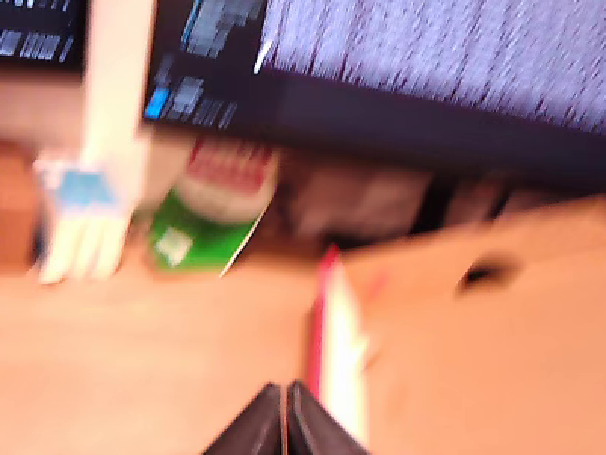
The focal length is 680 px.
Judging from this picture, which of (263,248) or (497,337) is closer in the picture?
(497,337)

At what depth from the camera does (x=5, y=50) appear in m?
0.517

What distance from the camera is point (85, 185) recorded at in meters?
0.557

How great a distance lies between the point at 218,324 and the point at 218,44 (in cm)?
20.1

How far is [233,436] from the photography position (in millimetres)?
106

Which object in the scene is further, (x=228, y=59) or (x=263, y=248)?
(x=263, y=248)

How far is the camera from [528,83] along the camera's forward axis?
0.520 metres

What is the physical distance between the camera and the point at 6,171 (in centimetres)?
53.9

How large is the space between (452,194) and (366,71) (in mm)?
188

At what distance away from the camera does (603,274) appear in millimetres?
460

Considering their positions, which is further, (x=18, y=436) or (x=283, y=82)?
(x=283, y=82)

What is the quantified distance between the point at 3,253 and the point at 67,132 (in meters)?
0.162

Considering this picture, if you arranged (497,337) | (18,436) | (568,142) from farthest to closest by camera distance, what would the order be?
(568,142) > (497,337) > (18,436)

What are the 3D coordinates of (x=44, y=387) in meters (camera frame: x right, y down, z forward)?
(-0.150, 0.094, 0.388)

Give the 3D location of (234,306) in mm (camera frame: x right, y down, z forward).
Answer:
(-53, 61, 525)

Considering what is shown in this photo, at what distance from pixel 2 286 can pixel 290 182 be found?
0.943ft

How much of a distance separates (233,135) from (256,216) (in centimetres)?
9.7

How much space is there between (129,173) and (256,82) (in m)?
0.192

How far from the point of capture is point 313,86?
1.663ft

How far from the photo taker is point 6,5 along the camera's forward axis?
1.661ft

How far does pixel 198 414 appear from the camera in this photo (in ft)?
1.295

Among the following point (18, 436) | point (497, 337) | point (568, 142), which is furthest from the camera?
point (568, 142)

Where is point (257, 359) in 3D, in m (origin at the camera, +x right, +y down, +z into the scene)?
(-0.031, 0.090, 0.463)
